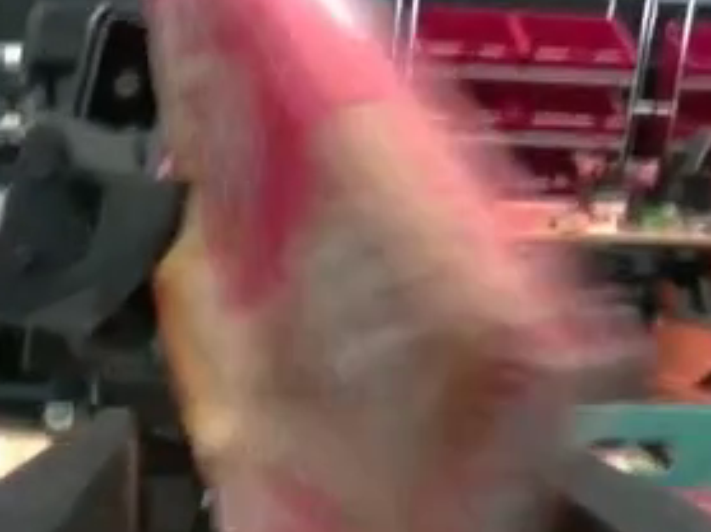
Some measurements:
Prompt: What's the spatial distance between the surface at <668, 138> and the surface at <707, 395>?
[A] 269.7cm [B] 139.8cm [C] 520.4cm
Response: B

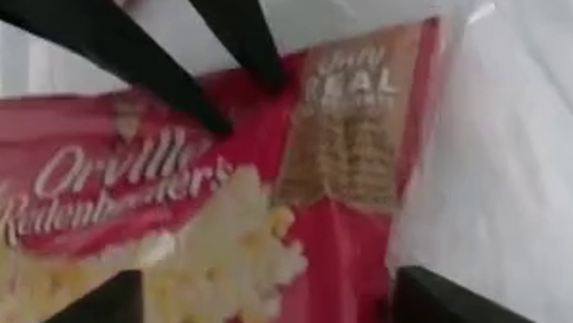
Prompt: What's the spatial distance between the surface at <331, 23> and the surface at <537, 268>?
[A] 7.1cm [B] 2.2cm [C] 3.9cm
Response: A

